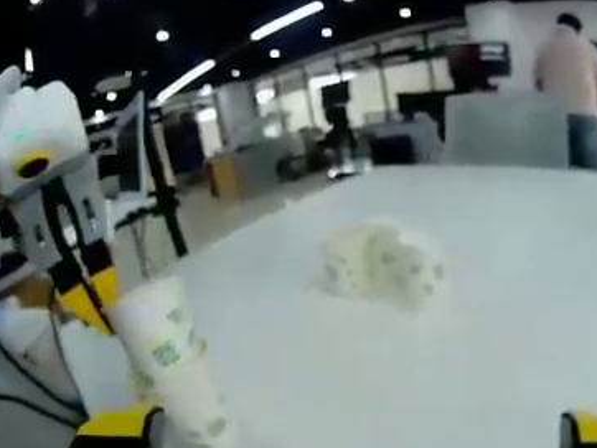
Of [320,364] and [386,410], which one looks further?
[320,364]

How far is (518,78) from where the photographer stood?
3.801m

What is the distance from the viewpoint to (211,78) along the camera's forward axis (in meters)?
5.881

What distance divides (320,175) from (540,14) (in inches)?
171.33

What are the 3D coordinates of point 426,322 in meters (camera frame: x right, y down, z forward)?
(0.141, 0.109, 0.360)

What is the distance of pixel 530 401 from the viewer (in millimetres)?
211

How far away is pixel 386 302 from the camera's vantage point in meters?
0.422

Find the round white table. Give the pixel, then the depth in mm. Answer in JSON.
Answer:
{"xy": [507, 354], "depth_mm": 271}

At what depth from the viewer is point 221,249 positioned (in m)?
0.796

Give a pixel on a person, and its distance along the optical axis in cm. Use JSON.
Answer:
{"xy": [571, 74], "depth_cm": 157.5}

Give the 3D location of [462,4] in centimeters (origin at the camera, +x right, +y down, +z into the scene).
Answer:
(228.3, -346.3, 415.4)

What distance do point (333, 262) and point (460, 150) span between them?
2.925 ft

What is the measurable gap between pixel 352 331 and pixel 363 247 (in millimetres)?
113

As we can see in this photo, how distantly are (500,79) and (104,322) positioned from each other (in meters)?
3.515

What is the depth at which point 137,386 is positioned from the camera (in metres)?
0.224

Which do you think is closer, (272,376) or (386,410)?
(386,410)

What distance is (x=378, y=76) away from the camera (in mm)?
5378

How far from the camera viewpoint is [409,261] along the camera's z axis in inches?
14.66

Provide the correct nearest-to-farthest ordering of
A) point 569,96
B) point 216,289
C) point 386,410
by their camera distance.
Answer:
point 386,410 → point 216,289 → point 569,96
